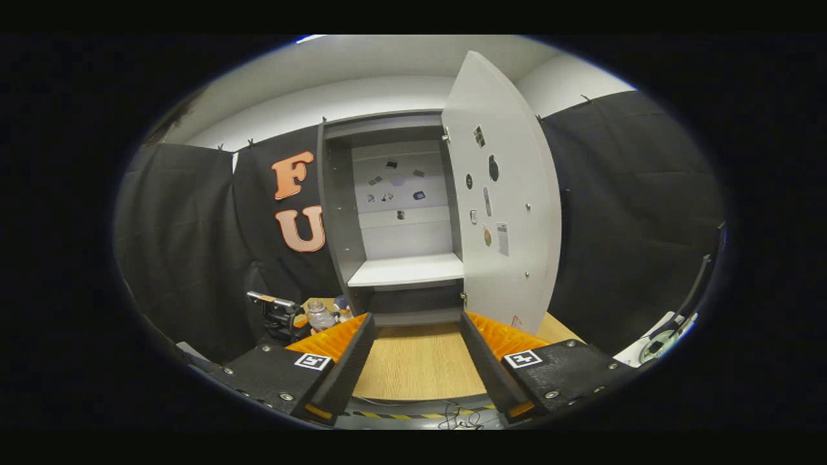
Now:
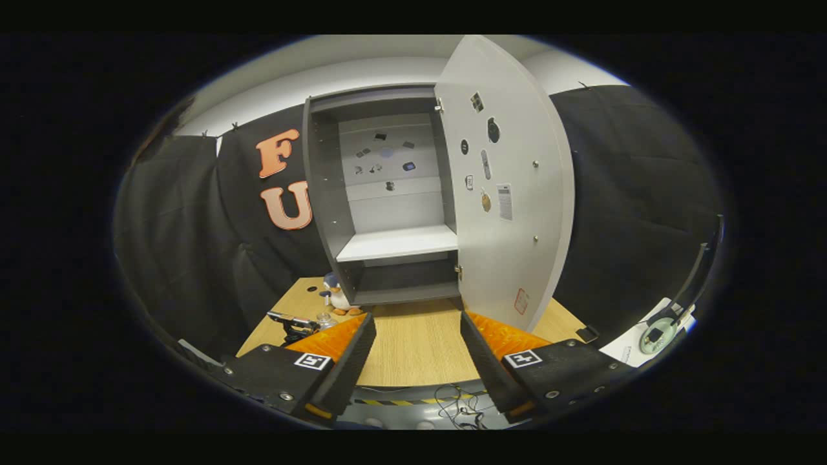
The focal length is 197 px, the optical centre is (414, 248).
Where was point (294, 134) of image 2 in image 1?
[309, 157]
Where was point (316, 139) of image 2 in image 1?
[330, 166]
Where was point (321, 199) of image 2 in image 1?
[334, 226]
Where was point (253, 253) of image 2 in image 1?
[265, 270]
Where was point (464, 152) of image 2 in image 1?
[469, 187]
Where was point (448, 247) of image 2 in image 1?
[455, 276]
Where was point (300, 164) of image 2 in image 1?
[314, 188]
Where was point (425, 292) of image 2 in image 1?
[431, 317]
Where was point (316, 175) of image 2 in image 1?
[330, 201]
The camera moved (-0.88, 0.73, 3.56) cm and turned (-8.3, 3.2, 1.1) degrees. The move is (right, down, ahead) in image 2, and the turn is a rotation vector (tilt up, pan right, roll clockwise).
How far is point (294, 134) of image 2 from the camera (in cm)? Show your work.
In image 1: (309, 157)
Lens distortion: too large to triangulate
Depth by eye ≈ 70.2 cm
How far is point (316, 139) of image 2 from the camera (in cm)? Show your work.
In image 1: (330, 166)
Lens distortion: too large to triangulate
Depth by eye ≈ 41.7 cm
